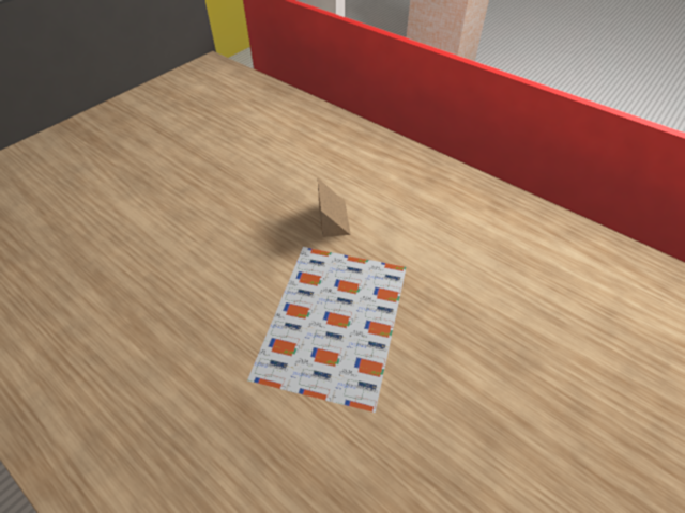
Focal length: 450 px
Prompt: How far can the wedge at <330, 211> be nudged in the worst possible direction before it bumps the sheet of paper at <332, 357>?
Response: 0.04 meters.

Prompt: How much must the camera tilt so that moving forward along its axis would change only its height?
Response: 40 deg.

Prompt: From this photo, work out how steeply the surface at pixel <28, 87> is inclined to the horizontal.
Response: 90 deg.

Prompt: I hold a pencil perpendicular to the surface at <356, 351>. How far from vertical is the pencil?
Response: 0 deg.

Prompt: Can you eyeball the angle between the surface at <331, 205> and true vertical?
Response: 38 deg.

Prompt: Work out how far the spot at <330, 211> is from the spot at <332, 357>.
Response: 0.30 meters.

